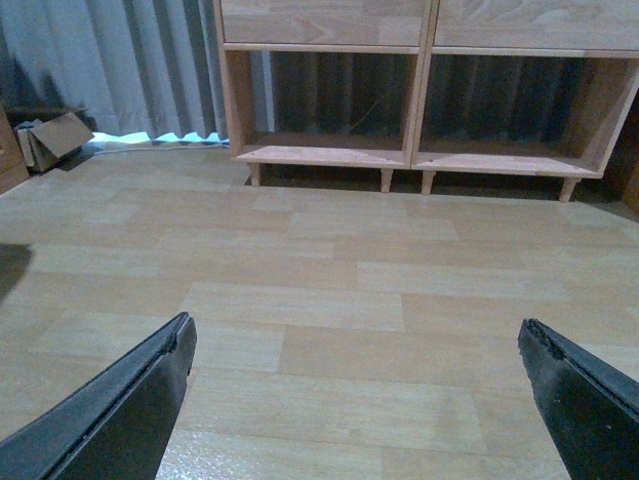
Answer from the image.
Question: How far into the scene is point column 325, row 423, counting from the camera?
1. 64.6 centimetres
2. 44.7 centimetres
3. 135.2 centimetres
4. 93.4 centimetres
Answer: 1

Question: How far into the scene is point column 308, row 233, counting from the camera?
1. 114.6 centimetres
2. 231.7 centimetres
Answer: 1

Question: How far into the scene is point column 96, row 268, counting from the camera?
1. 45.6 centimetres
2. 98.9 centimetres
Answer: 2

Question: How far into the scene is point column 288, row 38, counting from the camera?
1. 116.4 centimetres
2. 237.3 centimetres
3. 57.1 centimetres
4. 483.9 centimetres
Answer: 1

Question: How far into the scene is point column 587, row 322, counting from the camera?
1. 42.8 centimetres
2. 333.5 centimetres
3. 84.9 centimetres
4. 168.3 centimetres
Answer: 3

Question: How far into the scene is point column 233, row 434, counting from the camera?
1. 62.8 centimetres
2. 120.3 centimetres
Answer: 1

